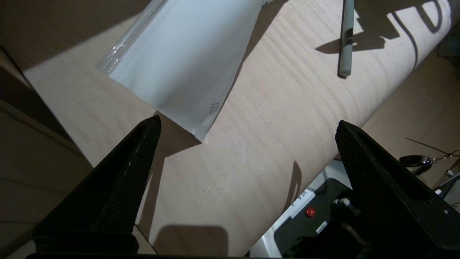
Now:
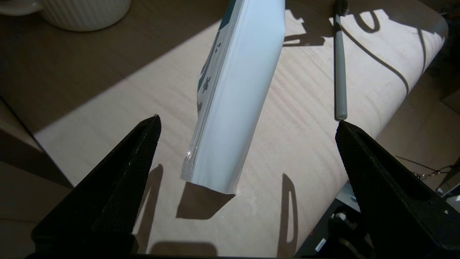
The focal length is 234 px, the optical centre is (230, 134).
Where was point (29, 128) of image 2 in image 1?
[19, 65]
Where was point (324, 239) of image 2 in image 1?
[325, 222]
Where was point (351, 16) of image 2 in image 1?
out of view
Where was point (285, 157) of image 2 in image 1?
[280, 109]
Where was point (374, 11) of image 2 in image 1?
out of view
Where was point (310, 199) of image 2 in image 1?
[305, 153]
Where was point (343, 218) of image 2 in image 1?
[347, 204]
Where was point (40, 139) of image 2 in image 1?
[29, 76]
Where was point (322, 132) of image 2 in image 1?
[322, 88]
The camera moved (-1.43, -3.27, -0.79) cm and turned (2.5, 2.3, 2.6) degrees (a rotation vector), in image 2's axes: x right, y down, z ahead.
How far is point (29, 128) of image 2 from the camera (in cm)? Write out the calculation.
In image 1: (19, 65)
Lens distortion: small
Without the rotation = (19, 65) rotated by (-2.5, -2.3, -2.6) degrees = (1, 84)
Parallax in y = 84 - 128 = -44 px
Pixels from centre = 84 - 134 = -50 px
Depth = (focal length · move down - pixels from centre · move ahead) / parallax = (234 · (-3.27) - (-50) · (-0.79)) / (-44) = (-765.18 - 39.5) / (-44) = -804.68 / (-44) = 18.3 cm
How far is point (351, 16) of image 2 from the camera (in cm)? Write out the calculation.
In image 1: out of view, so can't triangulate
Depth by eye ≈ 28.8 cm
